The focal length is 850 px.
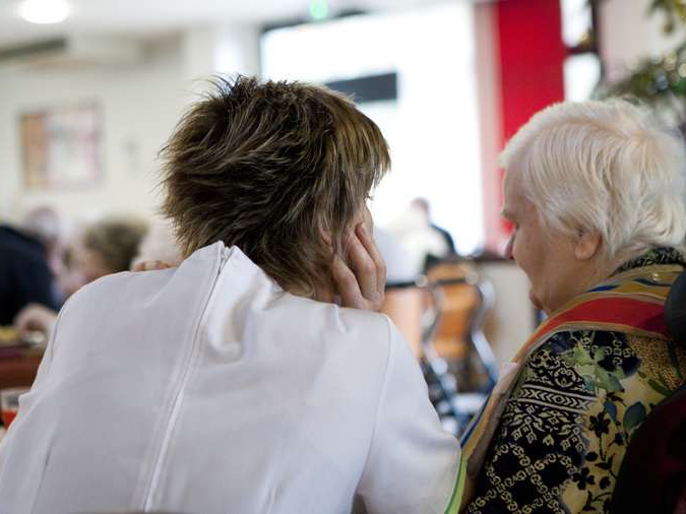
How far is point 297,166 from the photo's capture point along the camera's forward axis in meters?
1.03

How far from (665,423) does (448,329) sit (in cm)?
434

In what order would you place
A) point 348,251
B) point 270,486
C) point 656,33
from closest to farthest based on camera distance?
point 270,486 → point 348,251 → point 656,33

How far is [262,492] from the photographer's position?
0.86 meters

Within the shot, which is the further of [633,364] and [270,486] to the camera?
[633,364]

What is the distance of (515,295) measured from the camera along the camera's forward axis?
20.4 ft

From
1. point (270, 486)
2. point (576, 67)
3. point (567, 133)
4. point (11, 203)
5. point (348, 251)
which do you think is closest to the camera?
point (270, 486)

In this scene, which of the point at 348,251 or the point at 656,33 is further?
the point at 656,33

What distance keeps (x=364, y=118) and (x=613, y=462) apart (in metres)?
0.57

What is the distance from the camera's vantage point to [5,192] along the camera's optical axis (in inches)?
395

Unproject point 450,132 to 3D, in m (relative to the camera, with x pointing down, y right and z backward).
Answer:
(-1.13, 0.97, -7.70)

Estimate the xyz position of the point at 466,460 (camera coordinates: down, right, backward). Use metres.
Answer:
(0.29, 0.18, -1.20)

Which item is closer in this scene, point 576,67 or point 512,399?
point 512,399

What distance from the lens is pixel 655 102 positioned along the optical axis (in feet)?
11.3

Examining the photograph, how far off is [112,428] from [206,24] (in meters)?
7.84

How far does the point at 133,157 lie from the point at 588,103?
810cm

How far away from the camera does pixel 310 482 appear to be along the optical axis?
0.88m

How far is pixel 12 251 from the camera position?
13.9ft

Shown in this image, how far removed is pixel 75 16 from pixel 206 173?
7269 mm

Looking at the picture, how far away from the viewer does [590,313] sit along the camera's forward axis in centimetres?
124

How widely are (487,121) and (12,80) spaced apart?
5732 millimetres

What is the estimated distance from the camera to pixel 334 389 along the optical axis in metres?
0.89

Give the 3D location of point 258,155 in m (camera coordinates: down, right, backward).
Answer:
(-0.12, -0.10, -1.01)
